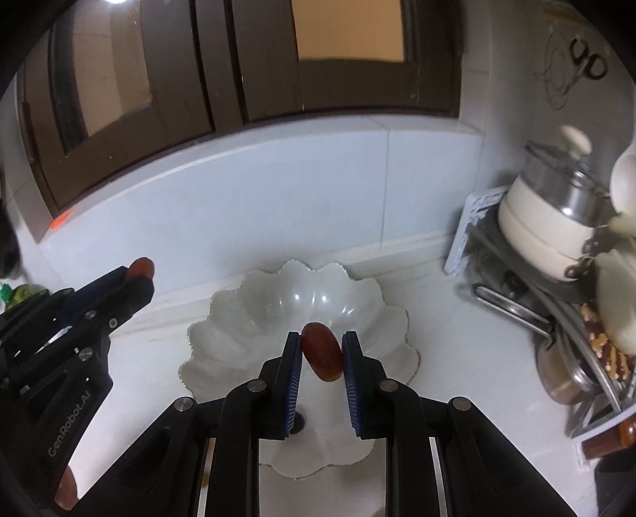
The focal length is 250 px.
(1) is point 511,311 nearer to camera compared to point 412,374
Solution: no
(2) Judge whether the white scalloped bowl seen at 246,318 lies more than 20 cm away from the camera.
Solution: yes
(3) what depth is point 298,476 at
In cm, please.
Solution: approximately 16.4 cm
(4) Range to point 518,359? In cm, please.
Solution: approximately 27.6 cm
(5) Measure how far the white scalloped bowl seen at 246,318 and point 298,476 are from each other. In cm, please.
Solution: approximately 23.3 cm
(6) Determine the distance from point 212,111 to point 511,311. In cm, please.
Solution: approximately 49.1 cm
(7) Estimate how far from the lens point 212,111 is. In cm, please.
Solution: approximately 24.7 cm
